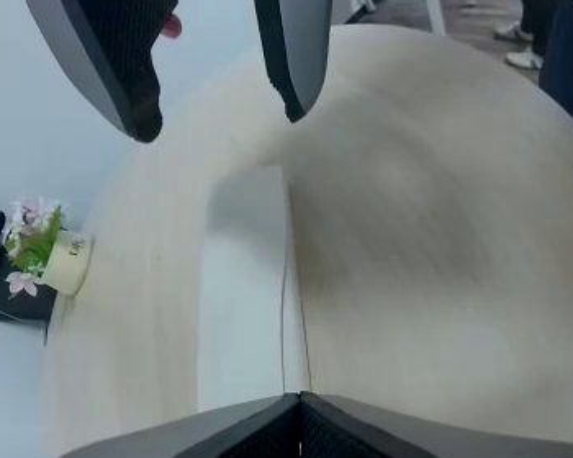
Q1. For this image, determine the depth of the point at (423, 134). (Unit: cm)
A1. 13.9

Q2. What's the camera's distance to the point at (293, 76) (cm)?
A2. 7.9

Q3. Tell me how far it is between the point at (509, 336) and the point at (179, 308). (Unit: cm)
A3. 21.5

Q4. Find the distance between the point at (244, 223) and the point at (293, 76). (Unit: cm)
A4. 10.2

